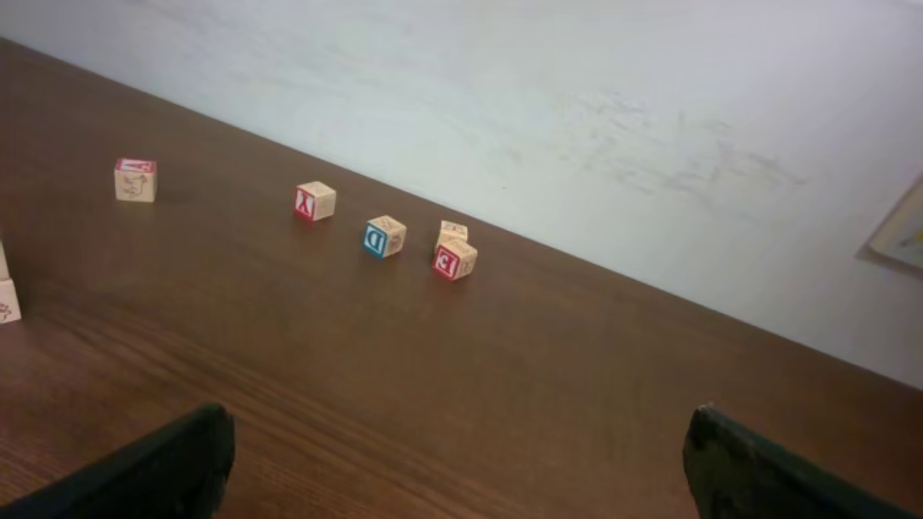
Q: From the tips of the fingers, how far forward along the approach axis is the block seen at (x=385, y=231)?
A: 36.4 centimeters
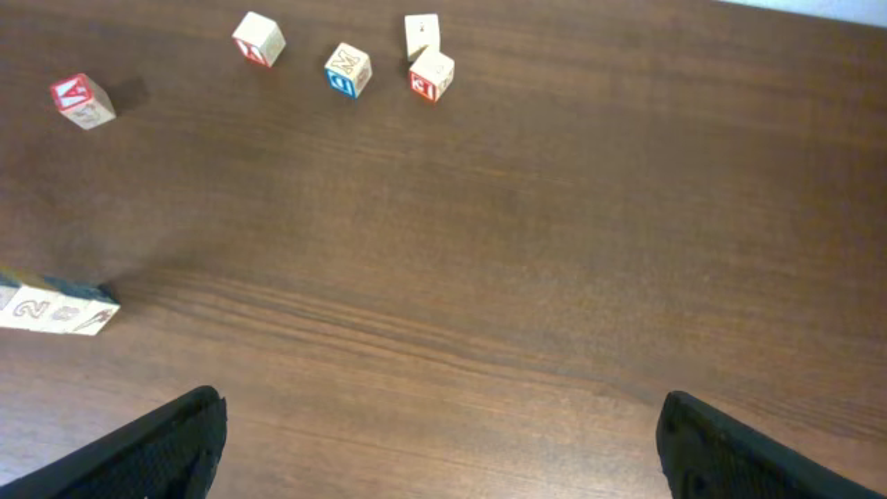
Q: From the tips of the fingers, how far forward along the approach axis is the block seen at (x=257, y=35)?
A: 38.3 centimeters
